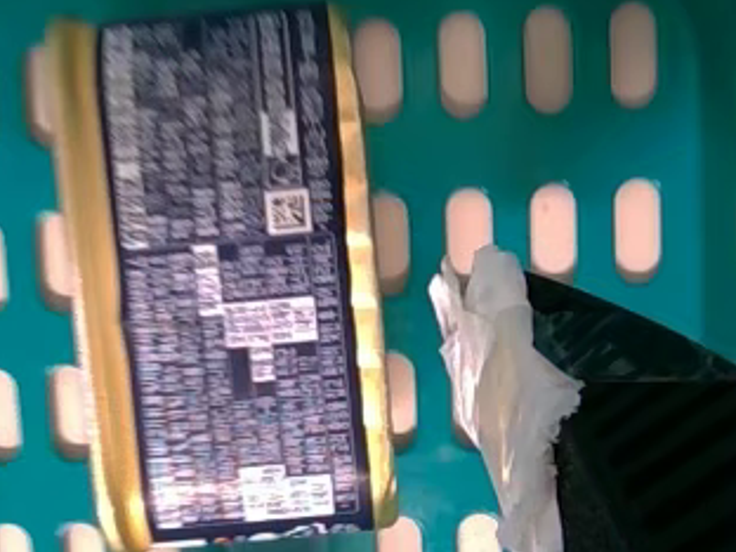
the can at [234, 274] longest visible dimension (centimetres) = 8.8
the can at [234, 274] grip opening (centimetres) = 4.9
